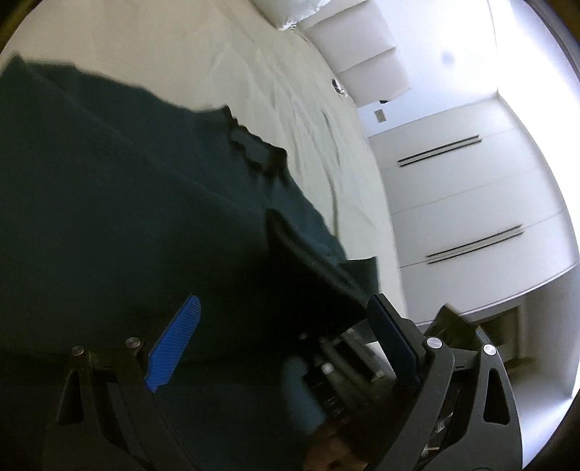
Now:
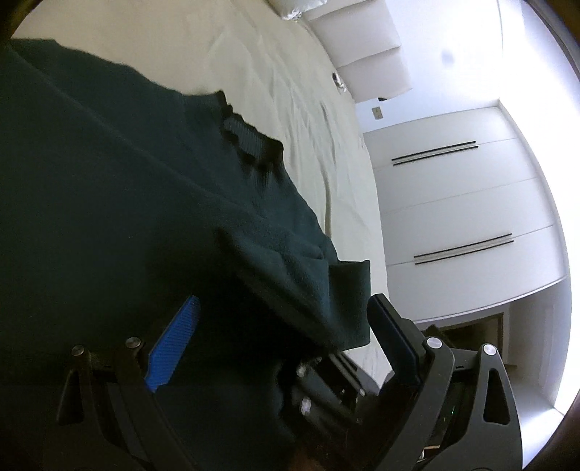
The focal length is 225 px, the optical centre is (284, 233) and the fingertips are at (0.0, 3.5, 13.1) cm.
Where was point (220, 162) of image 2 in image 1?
[229, 170]
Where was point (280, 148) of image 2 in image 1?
[284, 154]
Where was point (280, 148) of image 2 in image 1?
[284, 155]
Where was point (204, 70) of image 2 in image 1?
[209, 87]
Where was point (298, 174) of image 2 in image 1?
[304, 179]
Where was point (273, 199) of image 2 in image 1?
[280, 202]
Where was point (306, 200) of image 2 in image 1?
[312, 202]
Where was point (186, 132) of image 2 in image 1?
[198, 144]
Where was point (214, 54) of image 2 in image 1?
[216, 71]
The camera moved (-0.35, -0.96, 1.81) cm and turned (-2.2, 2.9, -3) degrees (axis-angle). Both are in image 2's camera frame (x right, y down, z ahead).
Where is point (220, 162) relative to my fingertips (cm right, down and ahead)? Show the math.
Match in image 1: (229, 170)
Lens distortion: small
With the camera's turn undone = (229, 170) rotated by (2.2, -2.9, 3) degrees = (220, 156)
Parallax in y = 156 - 162 = -6 px, too small to triangulate
Estimated depth: about 16.4 cm
Right of the camera: about -4.9 cm
Down from the camera: about -5.5 cm
Offset = (right, down, depth) - fingertips = (-4.9, -5.5, 16.4) - (0.0, 3.5, 13.1) = (-4.9, -9.0, 3.3) cm
Between the fingers? no
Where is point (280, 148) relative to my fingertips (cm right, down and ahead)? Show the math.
Match in image 1: (284, 154)
Lens distortion: small
With the camera's turn undone = (284, 154) rotated by (2.2, -2.9, 3) degrees = (277, 144)
Parallax in y = 144 - 148 = -4 px, too small to triangulate
Estimated depth: about 24.1 cm
Right of the camera: about -0.4 cm
Down from the camera: about -9.6 cm
Offset = (right, down, depth) - fingertips = (-0.4, -9.6, 24.1) - (0.0, 3.5, 13.1) = (-0.4, -13.1, 11.0) cm
Between the fingers? no
